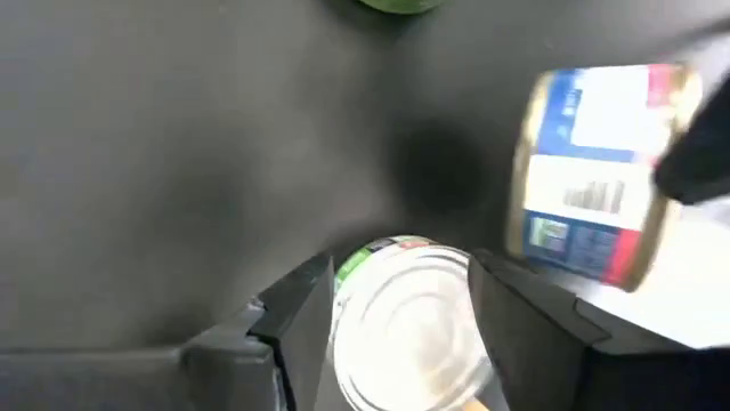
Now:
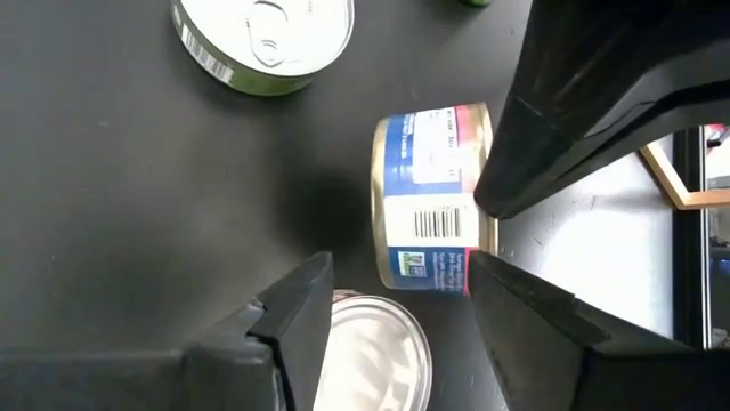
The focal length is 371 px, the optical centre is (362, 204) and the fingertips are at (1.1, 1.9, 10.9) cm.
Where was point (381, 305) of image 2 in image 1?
[463, 261]
